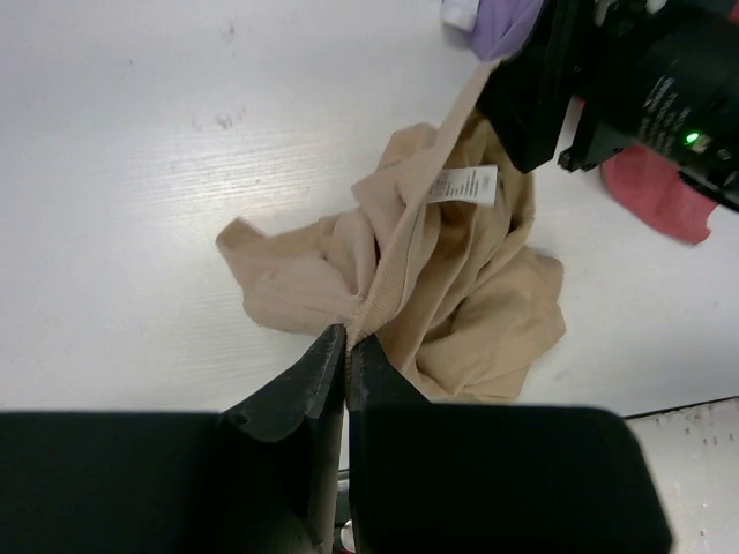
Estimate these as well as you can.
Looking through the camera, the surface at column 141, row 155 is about 15.8 inches away.
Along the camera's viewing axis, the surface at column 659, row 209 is 17.2 inches out.
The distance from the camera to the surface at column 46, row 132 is 15.5 inches.
